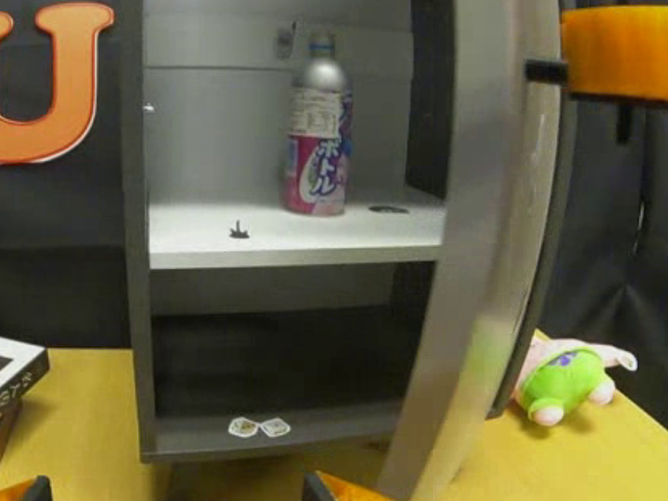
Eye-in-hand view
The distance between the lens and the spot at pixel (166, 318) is 65.2 cm.
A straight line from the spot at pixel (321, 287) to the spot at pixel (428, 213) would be 22.7 cm long.
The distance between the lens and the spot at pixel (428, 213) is 54.5 cm.
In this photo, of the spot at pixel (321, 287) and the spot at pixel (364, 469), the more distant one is the spot at pixel (321, 287).
